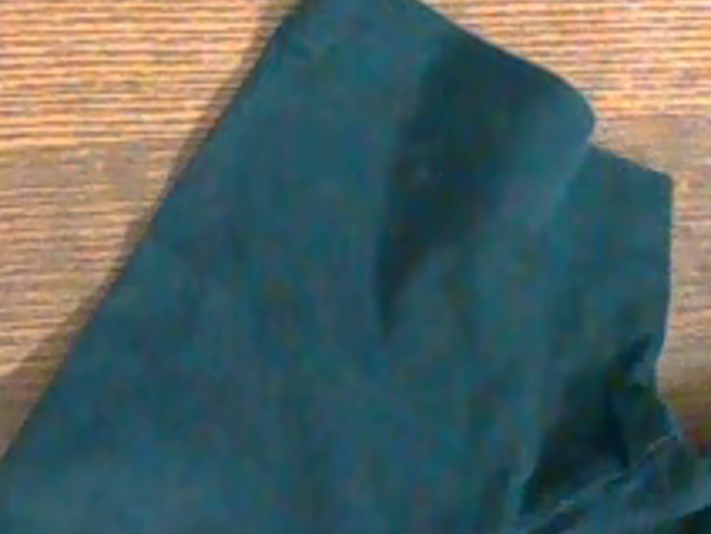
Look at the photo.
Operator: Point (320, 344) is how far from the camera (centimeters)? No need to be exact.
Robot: 27 cm.
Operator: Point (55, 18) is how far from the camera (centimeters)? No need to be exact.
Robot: 26 cm.
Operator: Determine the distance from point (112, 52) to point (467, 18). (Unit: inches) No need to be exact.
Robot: 4 in.
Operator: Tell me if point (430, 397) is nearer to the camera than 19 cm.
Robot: Nope.
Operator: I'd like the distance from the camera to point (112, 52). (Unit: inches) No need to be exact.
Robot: 11 in.
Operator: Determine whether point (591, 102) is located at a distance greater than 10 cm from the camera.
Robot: Yep.
